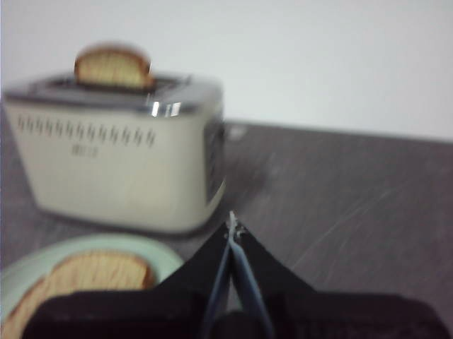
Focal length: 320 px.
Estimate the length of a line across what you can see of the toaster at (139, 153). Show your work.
Actual span ~ 24.3 cm
Edge pixels: (20, 155), (222, 152)
Span in pixels = sqrt((222 - 20)**2 + (155 - 152)**2) = 202 px
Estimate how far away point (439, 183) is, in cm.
54.0
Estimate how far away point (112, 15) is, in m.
0.749
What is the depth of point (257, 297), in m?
0.080
